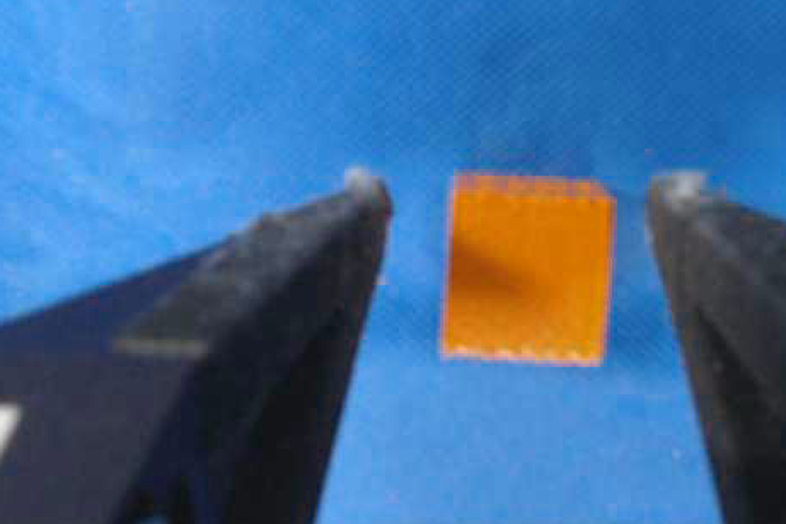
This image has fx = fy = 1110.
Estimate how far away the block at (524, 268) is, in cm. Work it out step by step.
Physical span ≈ 2.5 cm
Endpoints: (445, 264), (612, 274)
Apparent span = sqrt((612 - 445)^2 + (274 - 264)^2) = 167 px
Depth = focal length * physical span / apparent span = 1110 * 2.5 / 167 = 16.6 cm
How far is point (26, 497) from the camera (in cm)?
7.7
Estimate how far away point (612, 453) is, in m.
0.197
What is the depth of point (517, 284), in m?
0.166
